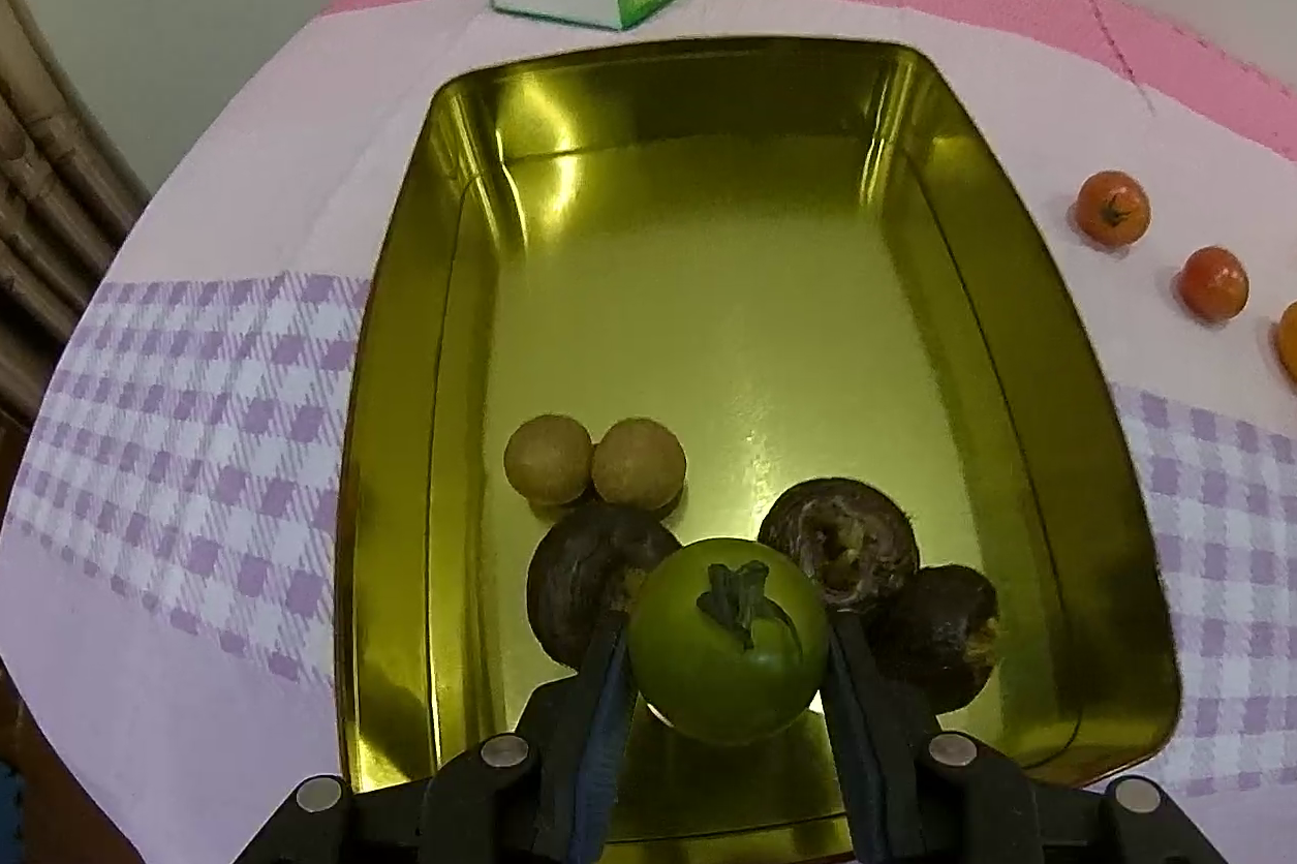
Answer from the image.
The green tomato at (x=731, y=629) has a width of 1.3in.
The gold tin tray at (x=776, y=251) lies at roughly 8.0in from the camera.
The z-distance from the camera to the green tomato at (x=731, y=629) is 3.8in.
The Euclidean distance from the gold tin tray at (x=776, y=251) to the green tomato at (x=731, y=629) measures 5.7in.
